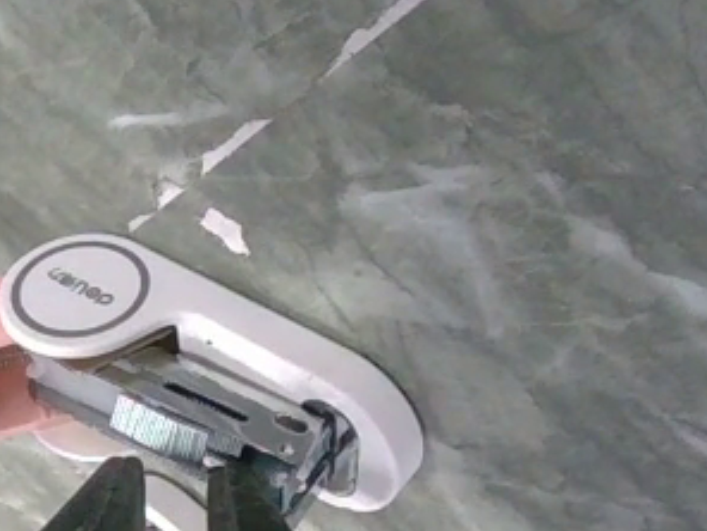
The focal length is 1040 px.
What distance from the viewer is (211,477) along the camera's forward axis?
131mm

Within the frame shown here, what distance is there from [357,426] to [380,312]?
0.056ft

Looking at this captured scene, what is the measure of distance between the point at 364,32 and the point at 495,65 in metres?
0.016

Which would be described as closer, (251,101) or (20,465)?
(251,101)

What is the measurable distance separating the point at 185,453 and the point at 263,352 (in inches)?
0.74

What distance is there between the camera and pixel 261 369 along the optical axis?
0.151m

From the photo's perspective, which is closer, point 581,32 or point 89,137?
point 581,32

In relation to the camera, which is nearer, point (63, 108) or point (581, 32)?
point (581, 32)

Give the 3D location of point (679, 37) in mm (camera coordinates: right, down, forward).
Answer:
(28, -20, 97)

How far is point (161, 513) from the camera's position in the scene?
8.44 inches

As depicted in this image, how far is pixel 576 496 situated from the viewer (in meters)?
0.139

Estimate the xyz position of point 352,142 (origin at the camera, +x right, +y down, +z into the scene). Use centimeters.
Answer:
(-0.1, -1.4, 12.6)

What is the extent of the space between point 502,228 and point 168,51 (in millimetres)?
49

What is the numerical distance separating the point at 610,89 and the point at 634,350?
3.1cm

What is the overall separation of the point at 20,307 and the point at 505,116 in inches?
3.15

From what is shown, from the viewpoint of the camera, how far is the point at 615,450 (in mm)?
130

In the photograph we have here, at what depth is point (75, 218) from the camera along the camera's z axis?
0.171m

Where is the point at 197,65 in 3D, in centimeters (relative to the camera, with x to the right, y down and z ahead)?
(-2.0, -2.5, 13.3)

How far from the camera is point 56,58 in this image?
14.9 centimetres

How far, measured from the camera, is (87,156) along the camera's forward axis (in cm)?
15.8

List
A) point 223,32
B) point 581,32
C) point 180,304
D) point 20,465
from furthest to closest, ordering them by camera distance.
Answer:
point 20,465 → point 180,304 → point 223,32 → point 581,32

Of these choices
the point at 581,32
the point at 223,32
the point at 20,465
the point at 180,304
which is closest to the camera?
the point at 581,32

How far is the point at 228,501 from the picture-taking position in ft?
0.392
